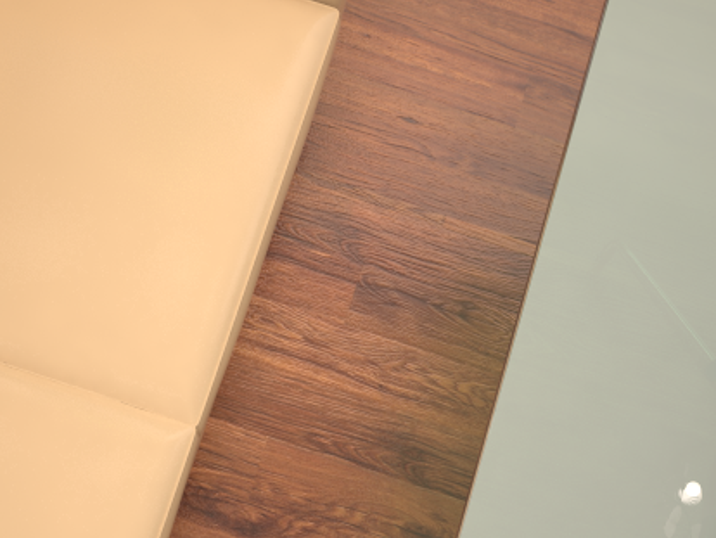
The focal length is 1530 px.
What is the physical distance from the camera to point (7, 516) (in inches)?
82.1

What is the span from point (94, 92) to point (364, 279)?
2.16 feet

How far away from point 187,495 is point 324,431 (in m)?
0.27

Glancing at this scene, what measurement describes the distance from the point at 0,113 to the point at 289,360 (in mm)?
686

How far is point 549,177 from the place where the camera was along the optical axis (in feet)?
9.75

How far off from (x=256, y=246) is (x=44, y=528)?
554 millimetres

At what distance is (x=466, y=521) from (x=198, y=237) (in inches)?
23.9

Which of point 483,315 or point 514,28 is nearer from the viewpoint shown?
point 483,315

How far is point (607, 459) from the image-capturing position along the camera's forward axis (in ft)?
6.99

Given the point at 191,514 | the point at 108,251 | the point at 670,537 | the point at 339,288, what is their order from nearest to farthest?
the point at 670,537 → the point at 108,251 → the point at 191,514 → the point at 339,288

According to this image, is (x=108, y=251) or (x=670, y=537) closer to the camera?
(x=670, y=537)

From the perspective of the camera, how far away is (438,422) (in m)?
2.72

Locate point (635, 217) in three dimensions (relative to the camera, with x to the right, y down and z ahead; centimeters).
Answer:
(40, -7, 230)

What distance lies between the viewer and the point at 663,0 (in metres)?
2.47

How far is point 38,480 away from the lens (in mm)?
2118

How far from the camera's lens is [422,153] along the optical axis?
2.95m

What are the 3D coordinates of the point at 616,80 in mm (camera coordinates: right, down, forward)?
(383, -276, 2397)

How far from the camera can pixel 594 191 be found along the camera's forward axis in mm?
2310

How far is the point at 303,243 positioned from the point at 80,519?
87 cm

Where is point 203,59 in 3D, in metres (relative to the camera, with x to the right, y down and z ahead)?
(-0.24, -0.33, 2.46)

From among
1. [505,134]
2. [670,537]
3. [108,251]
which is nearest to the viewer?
[670,537]

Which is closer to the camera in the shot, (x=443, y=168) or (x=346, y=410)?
(x=346, y=410)

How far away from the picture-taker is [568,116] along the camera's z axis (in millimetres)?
3037
